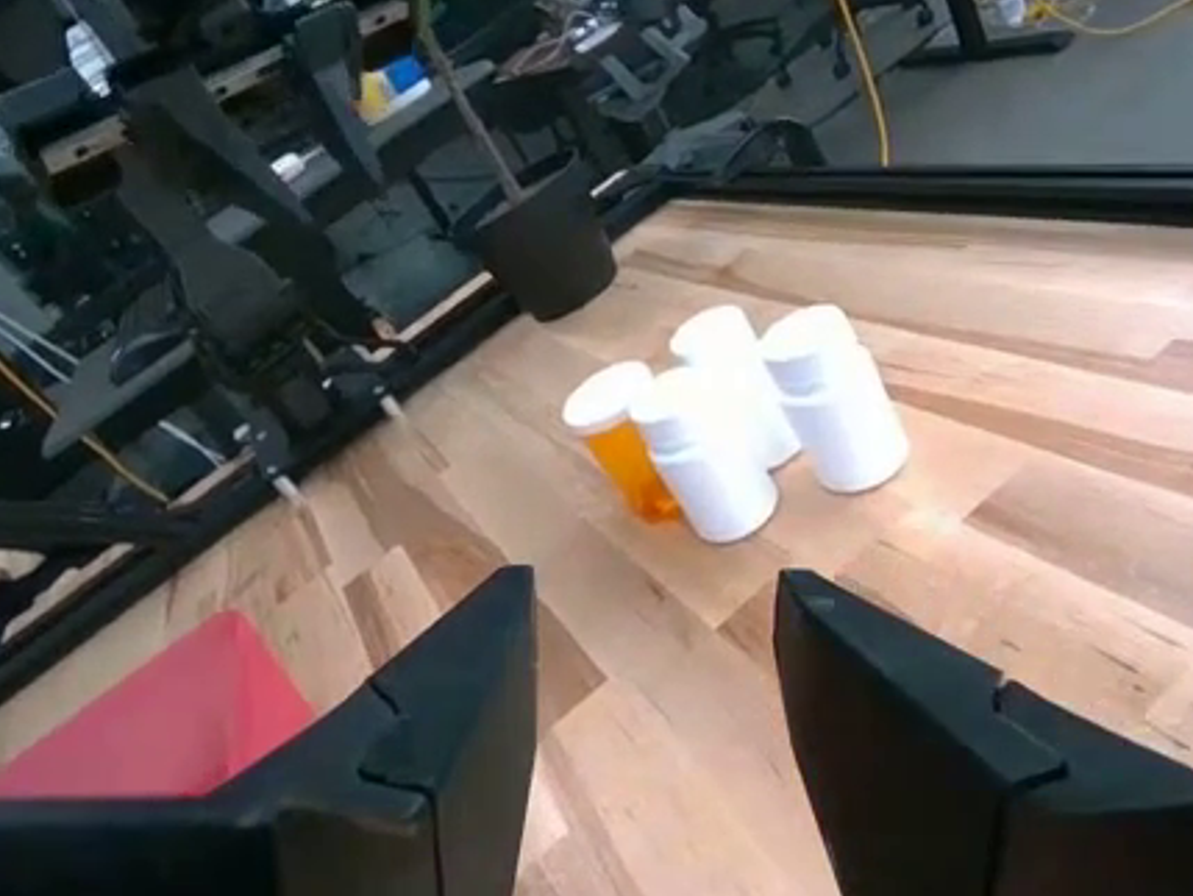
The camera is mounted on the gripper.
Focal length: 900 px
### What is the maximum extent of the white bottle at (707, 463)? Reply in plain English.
I make the white bottle at (707, 463) about 7.7 cm.

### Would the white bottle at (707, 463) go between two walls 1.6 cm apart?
Nope.

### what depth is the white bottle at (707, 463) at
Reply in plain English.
About 37.2 cm.

